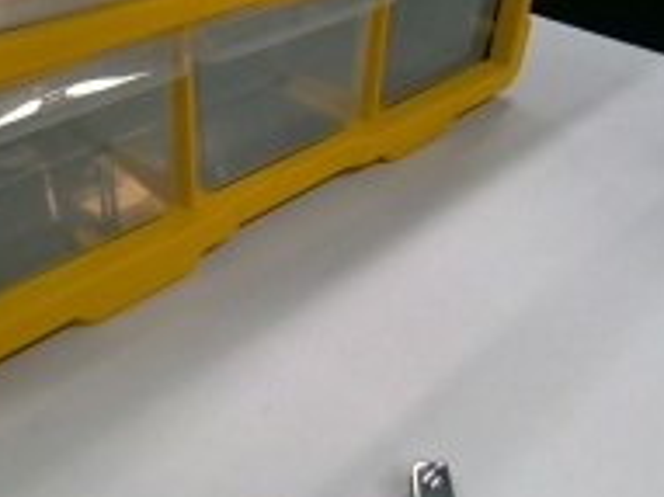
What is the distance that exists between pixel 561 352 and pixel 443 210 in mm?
102

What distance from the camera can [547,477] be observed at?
0.26 metres

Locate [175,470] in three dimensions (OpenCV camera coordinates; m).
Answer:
(-0.052, 0.073, 0.245)

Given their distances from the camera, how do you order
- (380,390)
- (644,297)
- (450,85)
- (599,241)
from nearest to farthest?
(380,390)
(644,297)
(599,241)
(450,85)

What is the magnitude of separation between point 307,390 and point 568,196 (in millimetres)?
197

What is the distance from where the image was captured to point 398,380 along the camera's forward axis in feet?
0.94

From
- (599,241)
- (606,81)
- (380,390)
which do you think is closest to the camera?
(380,390)

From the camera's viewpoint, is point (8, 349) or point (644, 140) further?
point (644, 140)

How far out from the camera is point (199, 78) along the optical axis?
0.979 feet

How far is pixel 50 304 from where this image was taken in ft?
0.89

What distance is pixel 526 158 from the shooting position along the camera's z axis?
43.1 cm

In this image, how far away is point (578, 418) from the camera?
0.28m

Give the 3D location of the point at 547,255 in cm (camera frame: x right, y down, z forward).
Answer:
(9.8, 0.3, 35.9)

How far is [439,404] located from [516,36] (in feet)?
0.89

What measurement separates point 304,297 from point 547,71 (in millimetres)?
297

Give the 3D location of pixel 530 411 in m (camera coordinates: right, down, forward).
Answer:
(0.071, 0.059, 0.282)

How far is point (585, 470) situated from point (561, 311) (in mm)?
82

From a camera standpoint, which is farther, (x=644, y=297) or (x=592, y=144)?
(x=592, y=144)

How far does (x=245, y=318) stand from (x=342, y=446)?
0.239ft

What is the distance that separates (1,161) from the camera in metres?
0.24

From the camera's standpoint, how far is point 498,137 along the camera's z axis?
448 millimetres

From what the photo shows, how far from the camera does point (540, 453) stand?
267 millimetres
